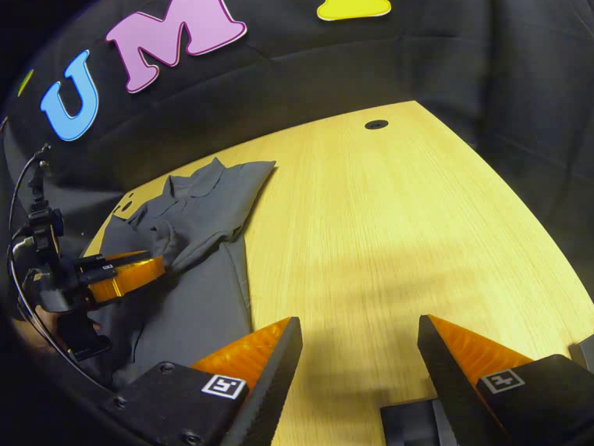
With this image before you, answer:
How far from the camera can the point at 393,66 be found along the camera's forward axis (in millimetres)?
469

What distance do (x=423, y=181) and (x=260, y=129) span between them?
0.496 meters

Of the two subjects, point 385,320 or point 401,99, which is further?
point 401,99

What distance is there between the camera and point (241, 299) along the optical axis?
282 mm

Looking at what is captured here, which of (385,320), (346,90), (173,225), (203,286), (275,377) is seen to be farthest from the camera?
(346,90)

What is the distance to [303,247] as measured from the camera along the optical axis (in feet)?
1.037

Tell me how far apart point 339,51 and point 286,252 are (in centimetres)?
51.4

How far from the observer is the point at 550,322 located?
0.115 m

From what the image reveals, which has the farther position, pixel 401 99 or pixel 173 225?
pixel 401 99

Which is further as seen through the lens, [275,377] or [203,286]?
[203,286]

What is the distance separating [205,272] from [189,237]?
9.6cm

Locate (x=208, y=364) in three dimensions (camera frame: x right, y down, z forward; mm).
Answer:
(-44, 72, 92)

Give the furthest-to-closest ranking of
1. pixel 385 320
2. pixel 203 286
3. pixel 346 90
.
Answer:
pixel 346 90 → pixel 203 286 → pixel 385 320

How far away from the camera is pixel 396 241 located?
0.866ft

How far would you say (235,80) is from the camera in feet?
1.674

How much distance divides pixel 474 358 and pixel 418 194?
272 mm

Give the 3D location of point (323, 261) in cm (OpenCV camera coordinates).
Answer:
(3.0, 5.0, 28.7)

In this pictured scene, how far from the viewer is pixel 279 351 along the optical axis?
10.8 cm

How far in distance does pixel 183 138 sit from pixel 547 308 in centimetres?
86.3

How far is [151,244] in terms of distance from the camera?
363mm

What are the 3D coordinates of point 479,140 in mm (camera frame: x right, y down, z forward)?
(491, -262, 520)

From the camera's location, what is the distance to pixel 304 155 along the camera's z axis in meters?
0.506

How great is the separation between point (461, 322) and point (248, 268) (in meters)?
0.261
